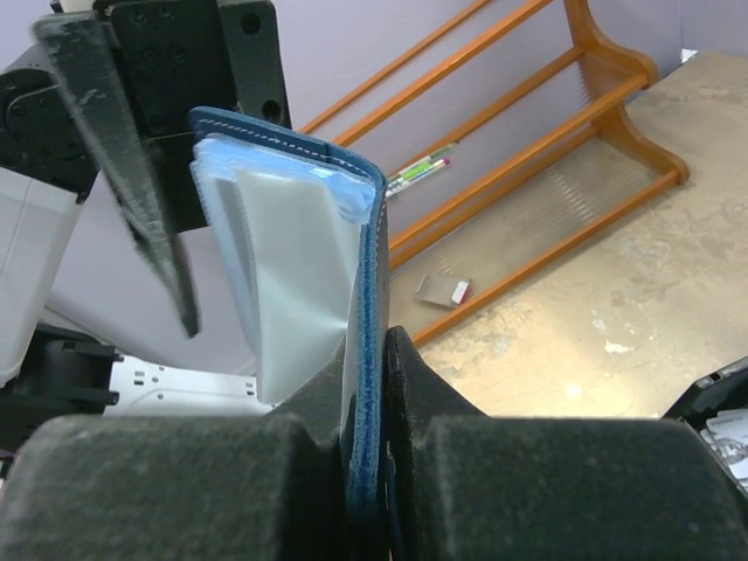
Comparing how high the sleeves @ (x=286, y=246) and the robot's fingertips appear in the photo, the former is higher.
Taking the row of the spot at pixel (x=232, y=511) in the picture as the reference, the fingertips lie above it.
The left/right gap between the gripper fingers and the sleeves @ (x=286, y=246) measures 27 mm to the left.
